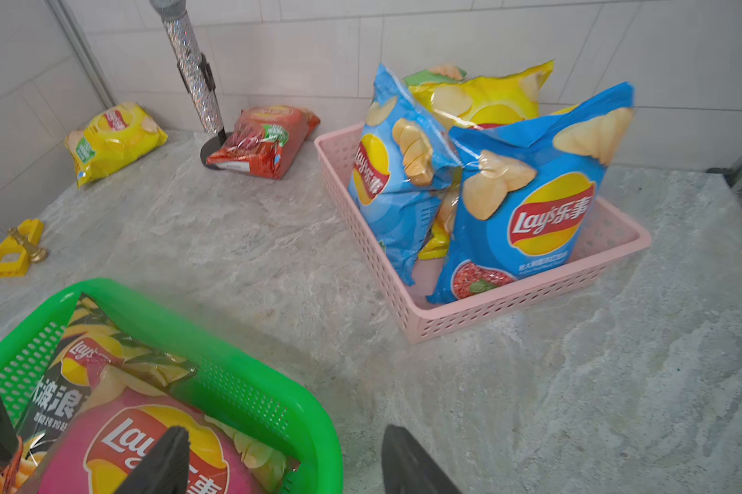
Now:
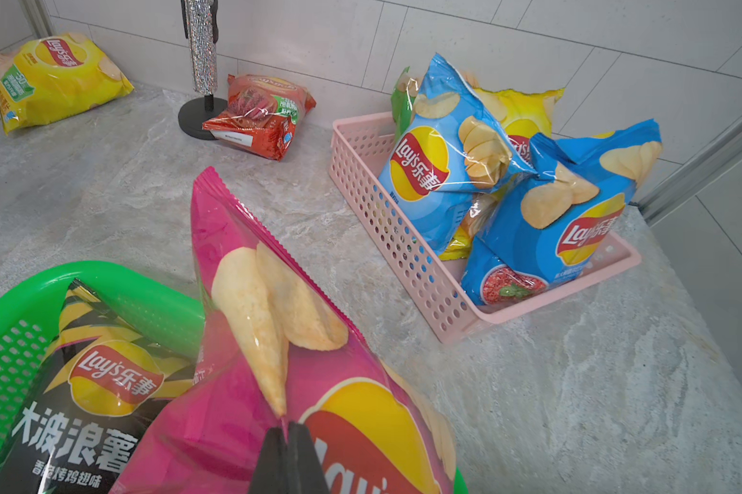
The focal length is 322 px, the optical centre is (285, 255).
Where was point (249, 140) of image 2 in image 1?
[247, 166]
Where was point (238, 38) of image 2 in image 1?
[244, 78]
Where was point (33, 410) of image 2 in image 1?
[41, 381]
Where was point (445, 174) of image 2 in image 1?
[386, 177]
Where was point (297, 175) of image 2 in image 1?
[295, 190]
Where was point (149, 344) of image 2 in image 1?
[124, 337]
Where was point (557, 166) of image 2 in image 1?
[481, 155]
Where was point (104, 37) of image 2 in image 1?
[148, 99]
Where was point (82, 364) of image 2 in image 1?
[71, 350]
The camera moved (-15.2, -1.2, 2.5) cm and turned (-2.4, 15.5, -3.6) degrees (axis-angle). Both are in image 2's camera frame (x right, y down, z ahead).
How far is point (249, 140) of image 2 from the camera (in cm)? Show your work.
Match in image 1: (247, 166)
Lens distortion: small
With the camera's turn undone = (247, 166) rotated by (2.4, -15.5, 3.6) degrees = (159, 139)
Shift in x = 159 − 249 = -90 px
Pixels from centre = 159 − 285 = -126 px
Depth = (focal length × move right − pixels from centre × move ahead) ÷ shift = (322 × (-15.2) − (-126) × 2.5) ÷ (-90) = (-4894.4 − (-315)) ÷ (-90) = -4579.4 ÷ (-90) = 50.9 cm
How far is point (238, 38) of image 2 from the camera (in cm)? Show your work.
Match in image 1: (244, 78)
Lens distortion: small, but non-square pixels can throw off triangulation
Estimated depth ≈ 57.2 cm
